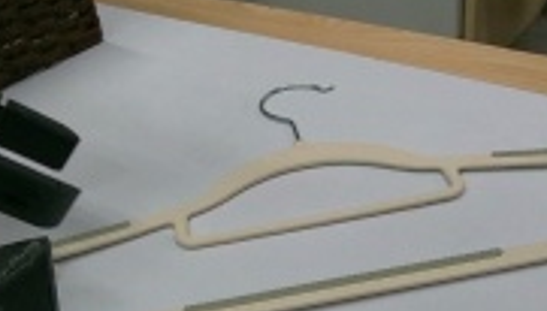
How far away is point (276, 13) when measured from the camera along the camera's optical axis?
2.098 feet

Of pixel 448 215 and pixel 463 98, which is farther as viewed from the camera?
pixel 463 98

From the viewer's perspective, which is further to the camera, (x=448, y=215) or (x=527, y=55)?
(x=527, y=55)

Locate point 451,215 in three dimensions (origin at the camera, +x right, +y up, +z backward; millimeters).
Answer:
(91, -31, -329)

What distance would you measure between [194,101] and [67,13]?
0.151 metres

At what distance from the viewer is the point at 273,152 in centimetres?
39.9

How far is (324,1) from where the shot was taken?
1.758 m

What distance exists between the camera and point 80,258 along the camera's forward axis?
33.7cm

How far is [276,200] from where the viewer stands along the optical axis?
35.8 cm

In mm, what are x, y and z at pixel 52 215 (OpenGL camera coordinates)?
(-100, -28, -304)

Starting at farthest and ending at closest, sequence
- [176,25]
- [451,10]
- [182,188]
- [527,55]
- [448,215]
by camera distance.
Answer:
[451,10], [176,25], [527,55], [182,188], [448,215]

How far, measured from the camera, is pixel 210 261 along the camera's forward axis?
32.2cm

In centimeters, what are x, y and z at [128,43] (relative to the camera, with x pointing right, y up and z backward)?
(-12.0, 9.2, -56.6)

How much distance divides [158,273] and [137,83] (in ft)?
0.712

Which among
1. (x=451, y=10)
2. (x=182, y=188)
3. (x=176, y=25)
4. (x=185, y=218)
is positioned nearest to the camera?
(x=185, y=218)

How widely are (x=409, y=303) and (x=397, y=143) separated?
0.430 ft

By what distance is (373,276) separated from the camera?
0.298 m

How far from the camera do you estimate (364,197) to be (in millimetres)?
350

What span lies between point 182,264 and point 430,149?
159 millimetres

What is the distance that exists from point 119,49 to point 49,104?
94 millimetres

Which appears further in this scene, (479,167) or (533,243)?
(479,167)

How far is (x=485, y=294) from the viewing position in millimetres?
281

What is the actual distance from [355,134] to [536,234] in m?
0.133
